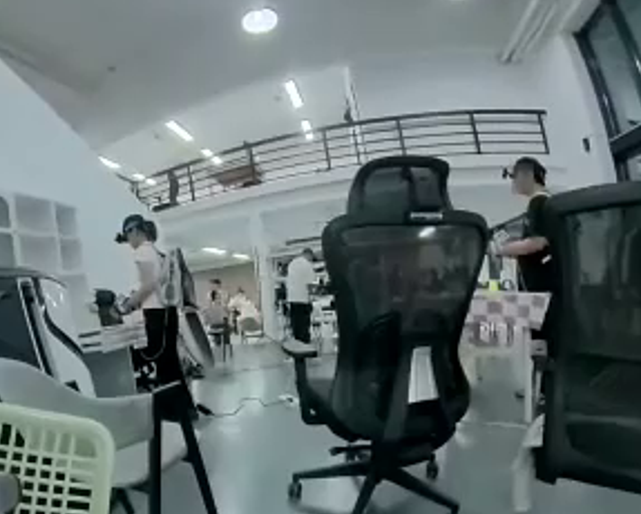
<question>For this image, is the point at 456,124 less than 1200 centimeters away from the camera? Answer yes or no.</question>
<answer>yes</answer>
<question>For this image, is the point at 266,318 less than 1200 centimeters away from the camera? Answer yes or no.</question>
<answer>yes</answer>
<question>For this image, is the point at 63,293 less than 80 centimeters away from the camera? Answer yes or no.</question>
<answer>no</answer>
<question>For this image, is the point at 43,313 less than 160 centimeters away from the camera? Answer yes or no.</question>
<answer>yes</answer>
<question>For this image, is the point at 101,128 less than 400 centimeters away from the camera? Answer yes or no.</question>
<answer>no</answer>
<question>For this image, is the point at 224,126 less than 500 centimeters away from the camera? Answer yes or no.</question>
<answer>no</answer>
